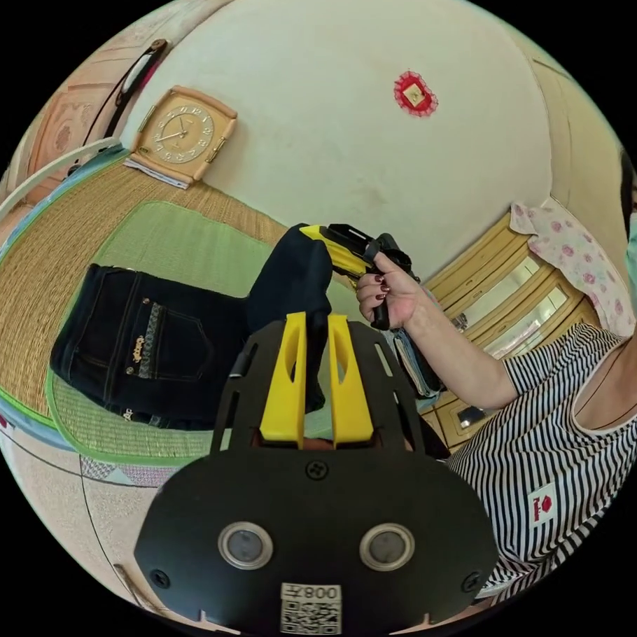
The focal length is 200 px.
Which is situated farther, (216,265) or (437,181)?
(437,181)

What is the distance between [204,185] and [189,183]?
0.151 meters

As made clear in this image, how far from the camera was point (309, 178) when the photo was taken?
40.34 inches

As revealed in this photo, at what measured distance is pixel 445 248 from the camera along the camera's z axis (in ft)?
5.817

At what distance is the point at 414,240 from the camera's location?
5.345 feet

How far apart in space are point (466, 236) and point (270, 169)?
6.633ft

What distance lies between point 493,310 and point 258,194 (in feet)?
7.589

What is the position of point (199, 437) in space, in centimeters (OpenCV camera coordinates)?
(-23.9, 23.7, 30.6)

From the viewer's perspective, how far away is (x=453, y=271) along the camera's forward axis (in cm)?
190.4

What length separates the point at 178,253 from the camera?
544mm

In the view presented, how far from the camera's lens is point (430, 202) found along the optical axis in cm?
130.5

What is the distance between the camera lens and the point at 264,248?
37.43 inches

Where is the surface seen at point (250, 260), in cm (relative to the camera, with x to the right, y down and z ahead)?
(-29.6, -25.3, 81.4)

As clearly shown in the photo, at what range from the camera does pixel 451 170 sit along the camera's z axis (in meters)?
1.053

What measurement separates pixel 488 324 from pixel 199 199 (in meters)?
2.546

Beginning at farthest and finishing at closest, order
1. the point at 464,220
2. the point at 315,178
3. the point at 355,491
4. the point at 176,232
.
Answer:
the point at 464,220 > the point at 315,178 > the point at 176,232 > the point at 355,491

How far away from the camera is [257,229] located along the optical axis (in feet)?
3.295

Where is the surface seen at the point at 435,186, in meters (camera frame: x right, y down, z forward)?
(0.919, -1.041, 1.180)

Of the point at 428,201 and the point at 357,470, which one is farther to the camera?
the point at 428,201

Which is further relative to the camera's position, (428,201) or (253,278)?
(428,201)

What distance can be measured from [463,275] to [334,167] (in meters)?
1.773

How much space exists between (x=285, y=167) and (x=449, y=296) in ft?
6.542

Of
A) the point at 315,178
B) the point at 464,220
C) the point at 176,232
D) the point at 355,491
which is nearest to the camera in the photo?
the point at 355,491
